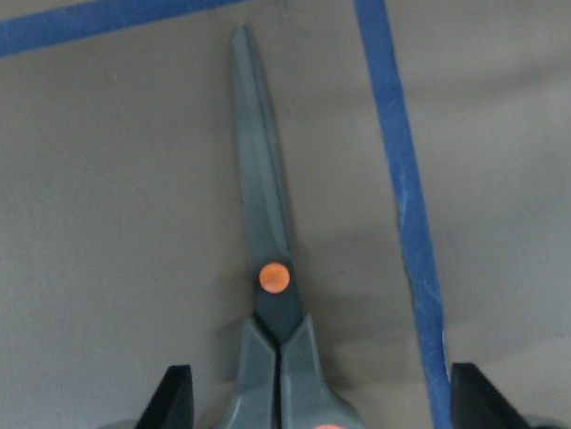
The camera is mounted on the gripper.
Query: How far away does point (134, 227) sit from the point where this was shot? Measure in inches.
Result: 5.8in.
Query: What's the distance from my viewpoint to point (48, 34)? Measure in inches.
Result: 5.4in.
Query: Tell me the distance between point (54, 311) and point (444, 151). Measure in inches.
Result: 5.7in.
Query: Point (432, 298) is how far from the camera? Measure in inches.
Result: 6.3in.
Query: What depth does the camera see point (277, 194) at? Measure in inches.
Result: 5.7in.
Query: How much distance lies between point (341, 379) and point (432, 298), point to point? Measure in inches.
Result: 1.8in.
Query: Can you tell how far point (54, 311) is from the camera? Measure in inches.
Result: 5.9in.
Query: distance from camera to point (444, 151)? Measure in inches.
Result: 5.9in.
